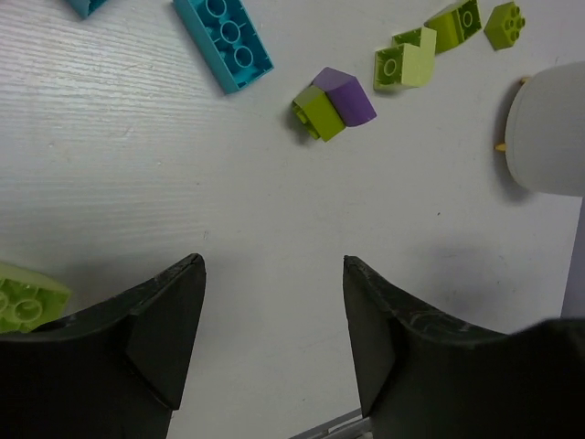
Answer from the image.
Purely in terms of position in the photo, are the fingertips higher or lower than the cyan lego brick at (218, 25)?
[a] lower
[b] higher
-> [a]
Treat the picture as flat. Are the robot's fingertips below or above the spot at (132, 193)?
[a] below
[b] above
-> [a]
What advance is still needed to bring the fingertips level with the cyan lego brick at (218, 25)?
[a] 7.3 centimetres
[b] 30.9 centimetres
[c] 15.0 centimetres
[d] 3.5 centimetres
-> [c]
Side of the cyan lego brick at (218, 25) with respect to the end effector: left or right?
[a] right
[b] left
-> [b]
